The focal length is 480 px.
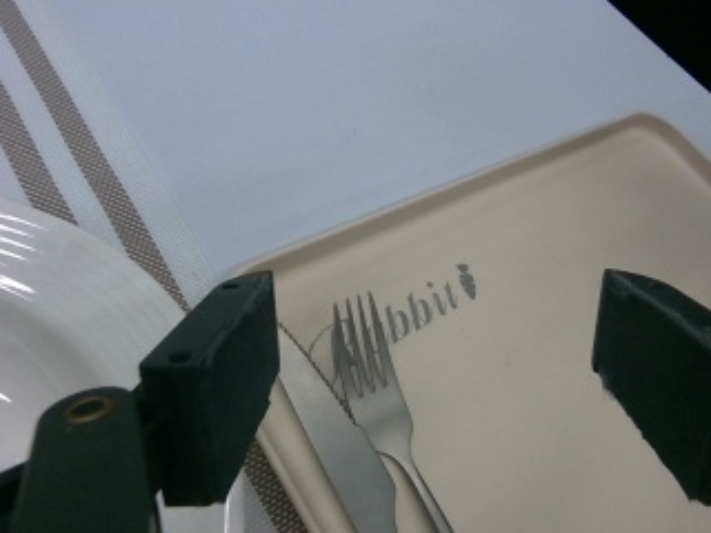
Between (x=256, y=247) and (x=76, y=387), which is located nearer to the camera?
(x=76, y=387)

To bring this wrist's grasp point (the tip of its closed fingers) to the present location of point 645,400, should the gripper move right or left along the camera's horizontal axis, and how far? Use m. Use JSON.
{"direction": "right", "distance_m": 0.031}

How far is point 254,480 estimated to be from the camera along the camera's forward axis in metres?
0.17

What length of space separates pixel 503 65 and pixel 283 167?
21.3cm

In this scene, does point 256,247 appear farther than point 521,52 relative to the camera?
No

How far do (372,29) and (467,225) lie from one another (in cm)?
17.3

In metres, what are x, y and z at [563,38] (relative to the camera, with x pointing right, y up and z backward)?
(0.186, 0.204, -0.414)

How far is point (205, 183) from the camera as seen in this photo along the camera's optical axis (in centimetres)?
23.9

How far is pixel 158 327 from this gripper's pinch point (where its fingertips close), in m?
0.10

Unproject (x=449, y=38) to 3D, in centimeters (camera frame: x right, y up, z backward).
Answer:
(7.3, 17.5, -36.3)

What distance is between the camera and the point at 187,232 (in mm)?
223

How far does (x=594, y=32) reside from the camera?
44.0 centimetres

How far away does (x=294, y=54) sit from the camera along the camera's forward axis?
0.31 m

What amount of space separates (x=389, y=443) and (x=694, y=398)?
137mm

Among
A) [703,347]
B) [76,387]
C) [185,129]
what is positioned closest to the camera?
[703,347]

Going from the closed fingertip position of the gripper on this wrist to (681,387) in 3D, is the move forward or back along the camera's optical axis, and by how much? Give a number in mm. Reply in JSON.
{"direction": "back", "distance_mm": 41}

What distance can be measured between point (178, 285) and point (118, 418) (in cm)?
15.1

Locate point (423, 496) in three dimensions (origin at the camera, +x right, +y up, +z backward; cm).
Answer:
(2.6, -8.8, -18.3)

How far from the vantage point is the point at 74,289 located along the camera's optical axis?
16.7 centimetres

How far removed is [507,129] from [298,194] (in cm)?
16.3

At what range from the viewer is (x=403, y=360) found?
8.31 inches

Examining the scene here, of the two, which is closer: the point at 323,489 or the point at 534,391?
the point at 323,489

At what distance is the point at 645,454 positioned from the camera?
217 mm

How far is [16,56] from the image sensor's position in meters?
0.25

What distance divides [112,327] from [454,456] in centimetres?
13.6

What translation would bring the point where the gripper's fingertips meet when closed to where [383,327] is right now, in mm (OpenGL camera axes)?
(-7, -20, -105)

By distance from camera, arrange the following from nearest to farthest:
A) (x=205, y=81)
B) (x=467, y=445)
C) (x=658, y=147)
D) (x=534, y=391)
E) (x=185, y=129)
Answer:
1. (x=467, y=445)
2. (x=534, y=391)
3. (x=185, y=129)
4. (x=205, y=81)
5. (x=658, y=147)
